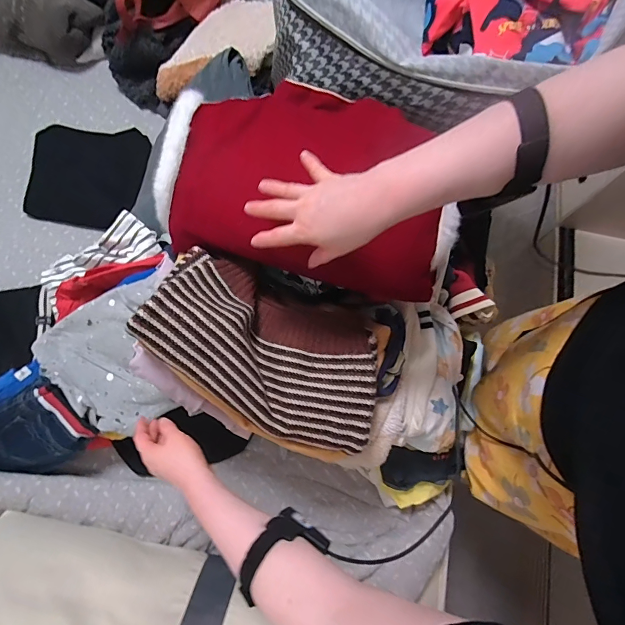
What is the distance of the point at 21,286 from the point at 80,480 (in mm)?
504

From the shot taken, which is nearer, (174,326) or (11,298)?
(174,326)

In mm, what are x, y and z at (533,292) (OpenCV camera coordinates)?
(944, -74, 1733)

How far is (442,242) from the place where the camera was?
521 millimetres

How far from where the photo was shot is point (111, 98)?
1.134 m

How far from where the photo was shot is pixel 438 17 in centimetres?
54.2

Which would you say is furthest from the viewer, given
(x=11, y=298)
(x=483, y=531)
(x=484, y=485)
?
(x=483, y=531)

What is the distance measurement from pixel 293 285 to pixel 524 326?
1.599 ft

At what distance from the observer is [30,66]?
115.3cm

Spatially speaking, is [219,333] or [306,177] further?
[219,333]

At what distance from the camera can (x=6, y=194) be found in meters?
1.010

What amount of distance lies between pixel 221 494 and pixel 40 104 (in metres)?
1.271

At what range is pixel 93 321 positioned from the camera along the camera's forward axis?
0.650m

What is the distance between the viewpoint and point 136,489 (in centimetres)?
76.1

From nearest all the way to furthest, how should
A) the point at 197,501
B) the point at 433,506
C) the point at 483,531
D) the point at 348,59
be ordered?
the point at 197,501
the point at 348,59
the point at 433,506
the point at 483,531

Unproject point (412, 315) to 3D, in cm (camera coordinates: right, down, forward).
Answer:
(16.8, 0.9, 66.8)

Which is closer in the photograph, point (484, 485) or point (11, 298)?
point (484, 485)

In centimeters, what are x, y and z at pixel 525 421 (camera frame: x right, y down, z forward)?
(28.3, 14.9, 52.2)

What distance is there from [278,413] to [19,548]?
55.7 centimetres

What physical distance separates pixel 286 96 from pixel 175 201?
205 mm

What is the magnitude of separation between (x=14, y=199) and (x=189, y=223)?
2.674 feet

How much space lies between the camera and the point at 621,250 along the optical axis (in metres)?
1.579

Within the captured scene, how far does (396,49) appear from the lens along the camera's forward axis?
547 millimetres
